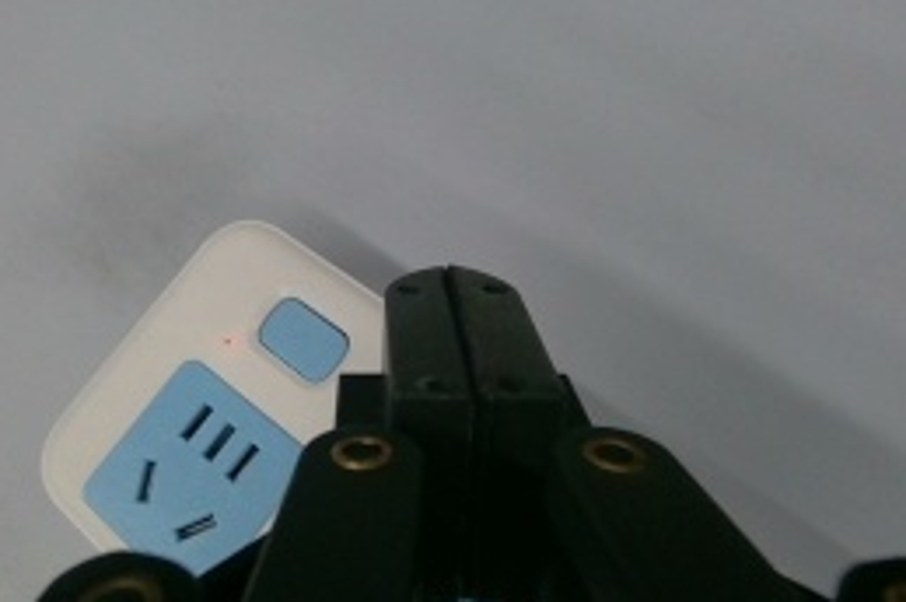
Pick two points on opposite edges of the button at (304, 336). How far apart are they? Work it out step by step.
True span ≈ 1.2 cm
Endpoints: (282, 363), (323, 315)
Apparent span = √((323 − 282)² + (363 − 315)²) = 63 px
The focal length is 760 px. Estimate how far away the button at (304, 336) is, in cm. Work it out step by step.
Distance = focal length × true span ÷ apparent span = 760 × 1.2 ÷ 63 = 14.5 cm
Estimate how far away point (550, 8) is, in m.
0.196
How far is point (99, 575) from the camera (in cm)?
6.0
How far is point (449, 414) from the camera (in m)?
0.076
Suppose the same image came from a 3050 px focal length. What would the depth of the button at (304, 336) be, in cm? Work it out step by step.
Distance = focal length × true span ÷ apparent span = 3050 × 1.2 ÷ 63 = 58.1 cm
